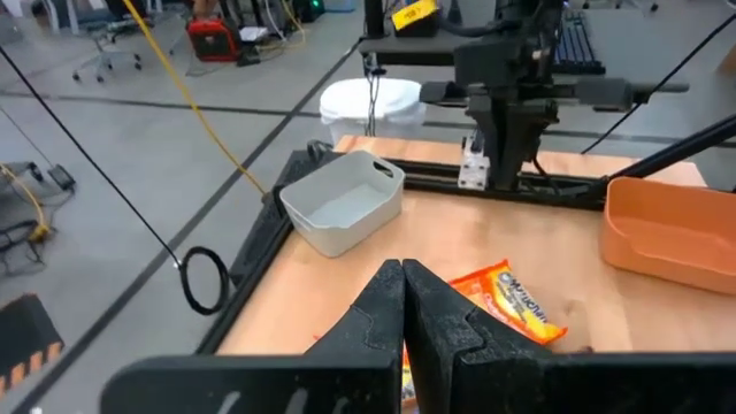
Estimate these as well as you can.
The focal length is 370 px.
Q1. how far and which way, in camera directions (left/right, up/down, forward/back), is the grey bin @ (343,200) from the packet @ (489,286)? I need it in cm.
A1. 21.7 to the left, then 12.5 up, then 20.5 forward

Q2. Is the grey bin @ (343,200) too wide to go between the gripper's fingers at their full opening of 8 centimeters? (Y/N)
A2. Y

